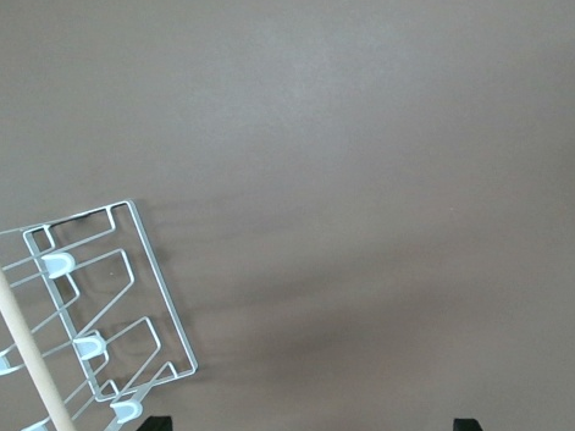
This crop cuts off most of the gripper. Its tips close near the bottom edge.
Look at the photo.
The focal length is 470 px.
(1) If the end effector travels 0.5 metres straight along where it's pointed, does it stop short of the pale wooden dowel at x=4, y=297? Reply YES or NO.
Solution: NO
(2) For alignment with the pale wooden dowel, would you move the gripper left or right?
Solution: left
